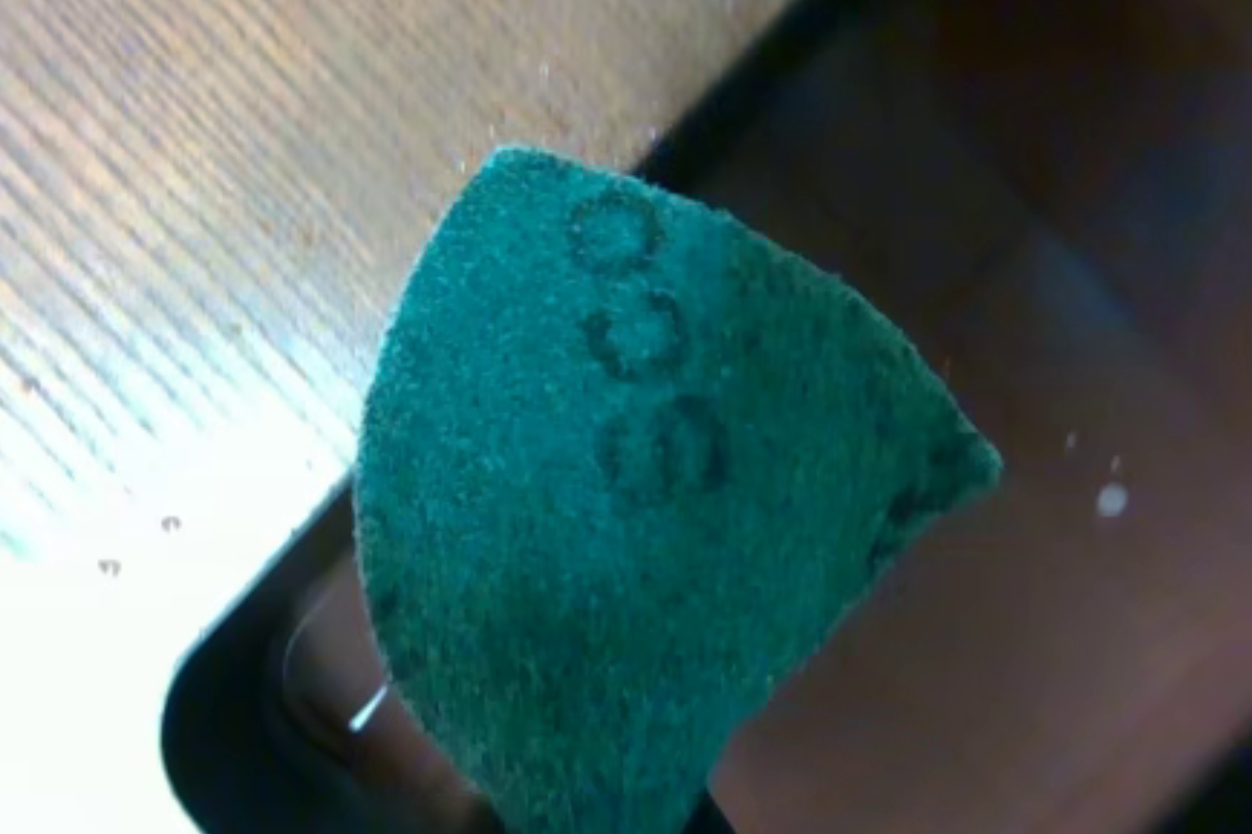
width of the green scouring sponge in scene - 46 millimetres
the green scouring sponge depth (from camera) - 77 millimetres
the small rectangular dark-brown tray depth (from camera) - 201 millimetres
